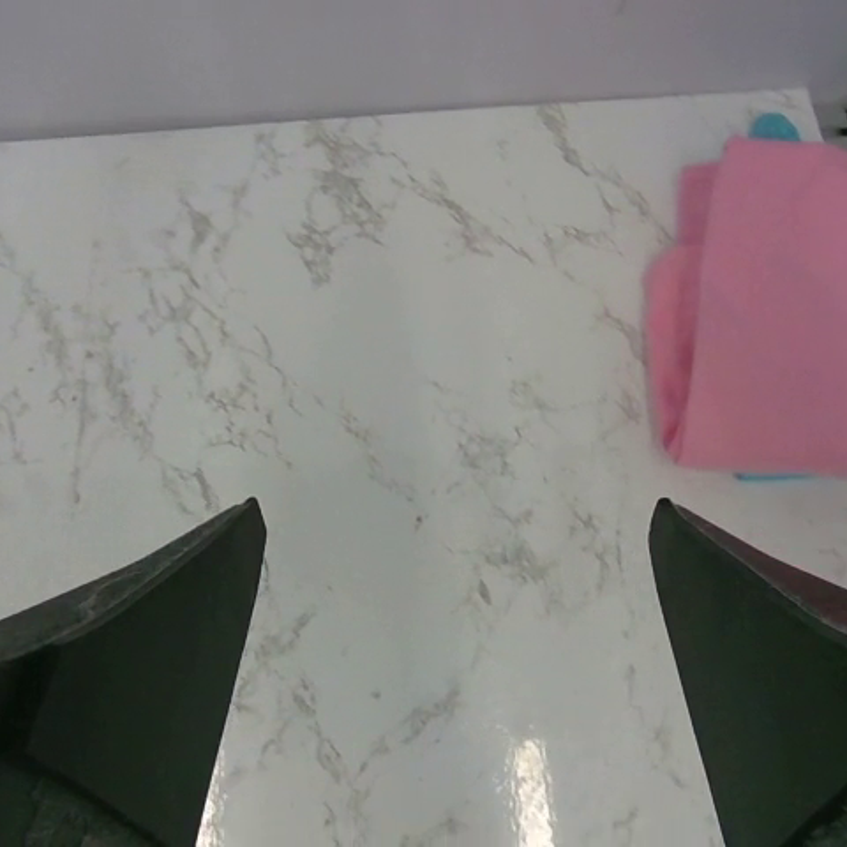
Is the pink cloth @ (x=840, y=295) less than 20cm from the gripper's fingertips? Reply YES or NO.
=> NO
